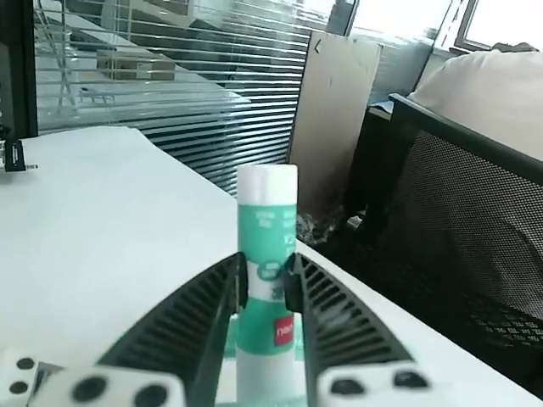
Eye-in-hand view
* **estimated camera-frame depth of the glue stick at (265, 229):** 12.3 cm
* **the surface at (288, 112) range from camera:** 116.2 cm
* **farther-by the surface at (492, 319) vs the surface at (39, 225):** 23.8 cm
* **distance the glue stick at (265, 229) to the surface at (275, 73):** 100.5 cm
